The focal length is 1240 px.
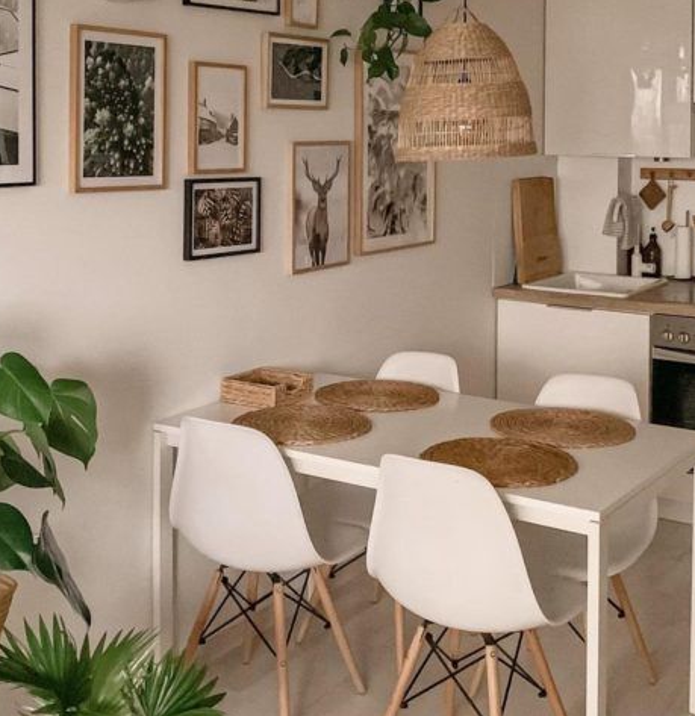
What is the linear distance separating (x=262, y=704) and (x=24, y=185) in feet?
5.18

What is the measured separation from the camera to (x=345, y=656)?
3.54 meters

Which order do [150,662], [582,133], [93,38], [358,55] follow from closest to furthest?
[150,662]
[93,38]
[358,55]
[582,133]

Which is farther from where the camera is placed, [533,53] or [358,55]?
[533,53]

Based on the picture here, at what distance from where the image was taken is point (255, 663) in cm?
377

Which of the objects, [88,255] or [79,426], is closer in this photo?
[79,426]

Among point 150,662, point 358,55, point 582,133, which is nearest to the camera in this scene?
point 150,662

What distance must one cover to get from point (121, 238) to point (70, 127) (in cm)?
35

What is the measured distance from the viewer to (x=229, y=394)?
3.70 meters

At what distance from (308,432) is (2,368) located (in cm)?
106

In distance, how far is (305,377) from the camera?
380 cm

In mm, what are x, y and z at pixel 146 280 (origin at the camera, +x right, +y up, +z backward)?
(-559, 214, -3453)

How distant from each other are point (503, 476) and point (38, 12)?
1591 mm

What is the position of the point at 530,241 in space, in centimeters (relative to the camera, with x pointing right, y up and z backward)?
(79, 50, -532)

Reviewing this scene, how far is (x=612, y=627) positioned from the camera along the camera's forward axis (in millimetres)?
4023

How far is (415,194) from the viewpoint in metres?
4.58

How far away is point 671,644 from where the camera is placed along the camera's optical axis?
152 inches

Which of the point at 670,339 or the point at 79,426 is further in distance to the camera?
the point at 670,339

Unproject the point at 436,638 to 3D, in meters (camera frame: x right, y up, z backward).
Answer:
(0.28, -0.88, -3.88)

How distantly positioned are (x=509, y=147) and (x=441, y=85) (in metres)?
0.23

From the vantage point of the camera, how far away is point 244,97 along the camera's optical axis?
3.69 meters

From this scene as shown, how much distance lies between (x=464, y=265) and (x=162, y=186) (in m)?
1.82

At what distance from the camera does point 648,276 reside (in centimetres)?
540
